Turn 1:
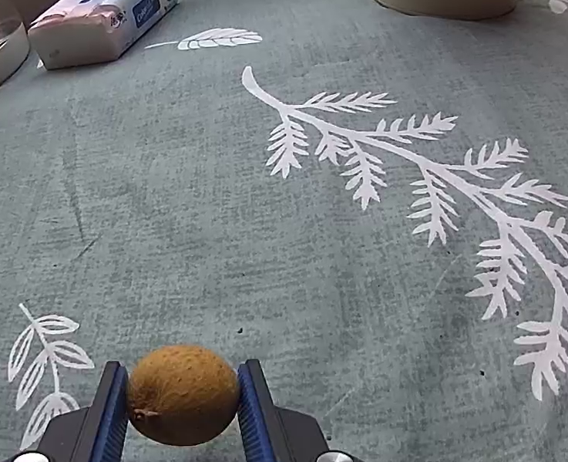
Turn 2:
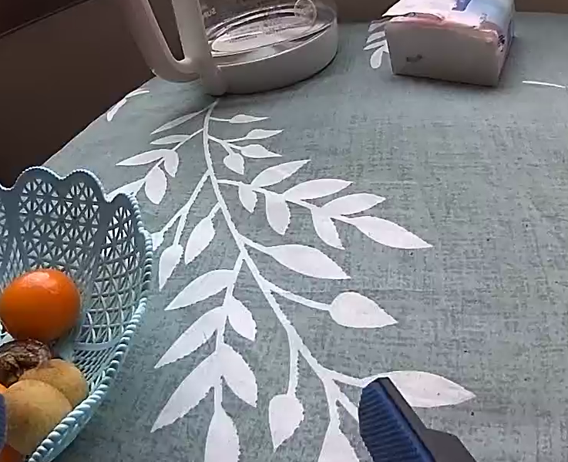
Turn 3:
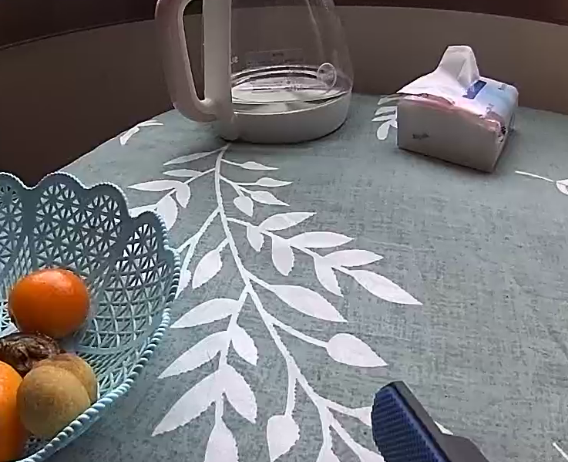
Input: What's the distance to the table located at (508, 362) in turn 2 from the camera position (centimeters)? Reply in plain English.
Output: The camera is 16.5 centimetres from the table located at (508, 362) in turn 2.
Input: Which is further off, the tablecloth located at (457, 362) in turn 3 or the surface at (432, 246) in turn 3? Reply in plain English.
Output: The surface at (432, 246) in turn 3 is the more distant one.
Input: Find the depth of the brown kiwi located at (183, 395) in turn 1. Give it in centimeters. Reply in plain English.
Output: 10.4 centimetres.
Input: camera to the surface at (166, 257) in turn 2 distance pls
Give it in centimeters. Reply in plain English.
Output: The depth is 25.1 centimetres.
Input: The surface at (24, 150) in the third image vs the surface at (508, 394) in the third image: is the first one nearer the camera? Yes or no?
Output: no
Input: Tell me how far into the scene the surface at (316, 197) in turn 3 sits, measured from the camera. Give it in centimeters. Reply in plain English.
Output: The camera is 33.5 centimetres from the surface at (316, 197) in turn 3.
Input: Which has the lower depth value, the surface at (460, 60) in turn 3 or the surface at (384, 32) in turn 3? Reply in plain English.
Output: Pretty sure it's the surface at (460, 60) in turn 3.
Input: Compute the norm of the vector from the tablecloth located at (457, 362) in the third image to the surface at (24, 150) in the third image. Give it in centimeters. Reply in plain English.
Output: Best guess: 86.8 centimetres.
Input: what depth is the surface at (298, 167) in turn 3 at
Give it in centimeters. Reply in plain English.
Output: Roughly 38.0 centimetres.
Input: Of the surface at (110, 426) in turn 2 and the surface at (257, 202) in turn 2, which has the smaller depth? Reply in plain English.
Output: The surface at (110, 426) in turn 2 is the nearer one.
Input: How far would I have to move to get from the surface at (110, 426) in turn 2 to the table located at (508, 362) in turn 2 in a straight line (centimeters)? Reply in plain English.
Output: Somewhere around 16.1 centimetres.
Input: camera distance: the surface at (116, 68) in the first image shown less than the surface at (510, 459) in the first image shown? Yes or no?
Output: no
